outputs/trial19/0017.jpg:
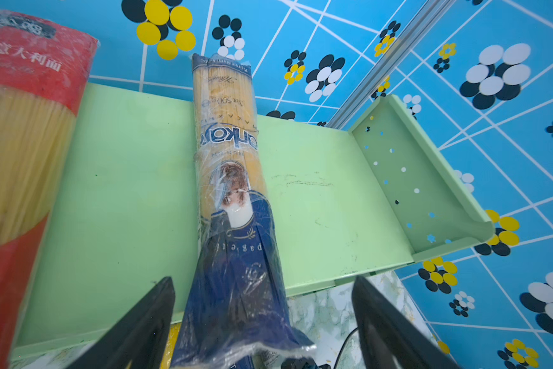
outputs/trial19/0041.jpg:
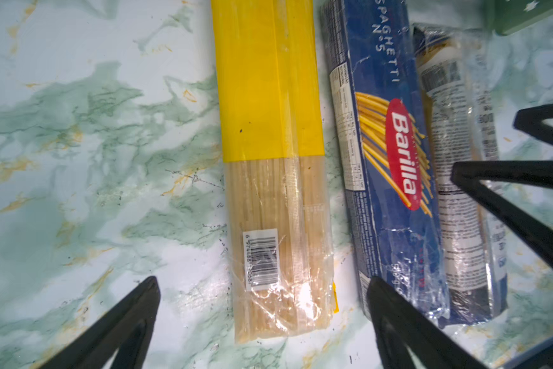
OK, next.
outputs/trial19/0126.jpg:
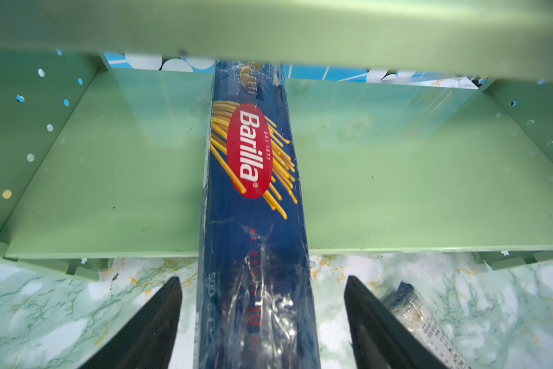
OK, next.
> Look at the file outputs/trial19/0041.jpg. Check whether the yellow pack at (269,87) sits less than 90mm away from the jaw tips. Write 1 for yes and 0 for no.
0
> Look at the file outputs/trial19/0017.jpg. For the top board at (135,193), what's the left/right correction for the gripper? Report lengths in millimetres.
left 97
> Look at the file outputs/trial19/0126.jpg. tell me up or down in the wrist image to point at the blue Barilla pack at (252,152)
up
